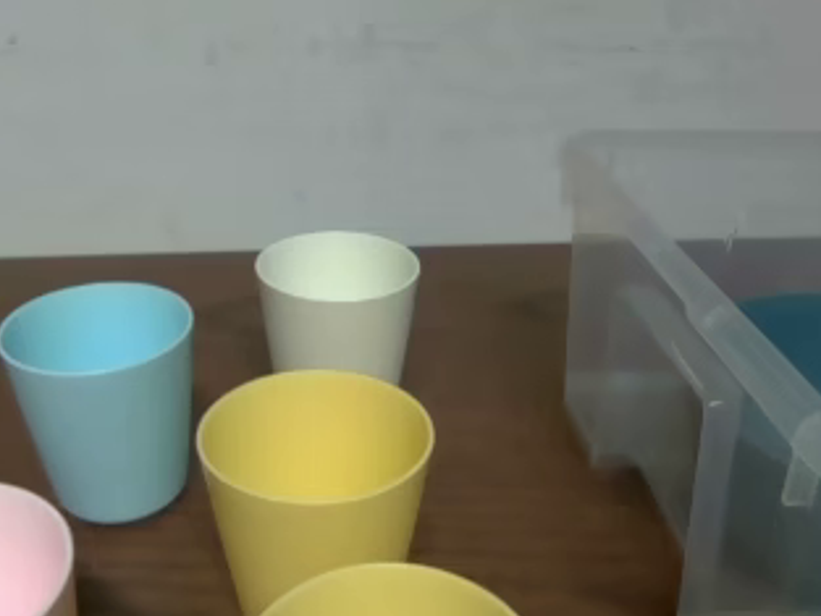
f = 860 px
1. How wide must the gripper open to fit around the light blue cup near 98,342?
approximately 66 millimeters
